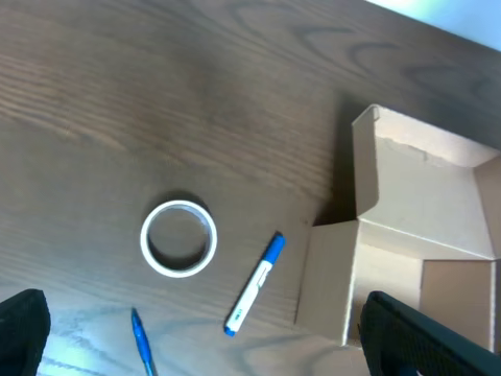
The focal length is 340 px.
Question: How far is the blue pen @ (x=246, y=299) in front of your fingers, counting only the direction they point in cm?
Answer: Around 24.7 centimeters to go.

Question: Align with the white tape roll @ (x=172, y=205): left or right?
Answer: Left, no doubt.

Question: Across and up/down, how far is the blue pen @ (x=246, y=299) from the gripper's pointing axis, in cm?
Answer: Shift 5.6 centimeters right and 23.6 centimeters down.

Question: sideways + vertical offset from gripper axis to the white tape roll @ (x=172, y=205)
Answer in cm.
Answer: Move 3.6 centimeters left and 12.9 centimeters down.

